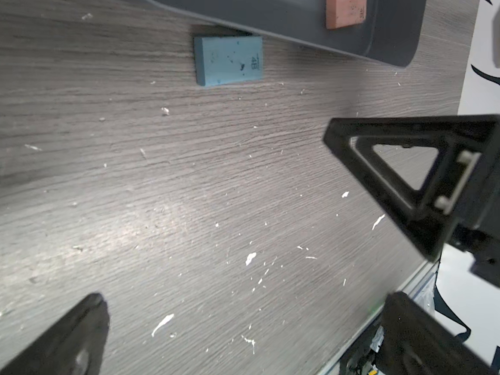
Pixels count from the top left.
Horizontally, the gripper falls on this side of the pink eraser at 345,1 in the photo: left
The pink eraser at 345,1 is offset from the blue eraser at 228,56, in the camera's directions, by 9 centimeters to the right, 6 centimeters up and 6 centimeters forward.
